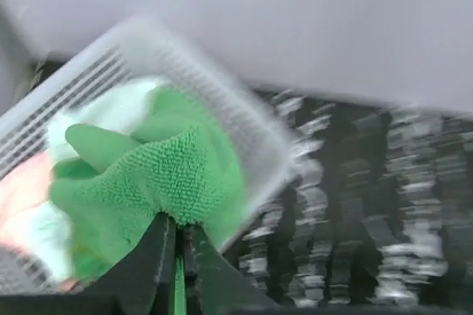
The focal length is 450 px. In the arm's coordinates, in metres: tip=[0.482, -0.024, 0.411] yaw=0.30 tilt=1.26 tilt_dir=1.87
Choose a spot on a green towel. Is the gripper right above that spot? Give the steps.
Green towel: pixel (179, 168)
Where the gripper would land: (181, 228)
Error right in the picture ≈ -0.002 m
Error up in the picture ≈ 0.012 m
Picture right, in the arm's axes = (cos(yaw), sin(yaw)) = (cos(0.30), sin(0.30)) = (0.955, 0.296)
Picture up, in the arm's axes = (-sin(yaw), cos(yaw)) = (-0.296, 0.955)
Move = error right · picture right + error up · picture up = -0.002 · (0.955, 0.296) + 0.012 · (-0.296, 0.955) = (-0.005, 0.011) m
New position = tip + move = (0.482, -0.024) + (-0.005, 0.011) = (0.477, -0.013) m
Length of the move = √((-0.005)² + 0.011²) = 0.012 m
Lined up (within 0.02 m)? 0.012 < 0.02, so yes
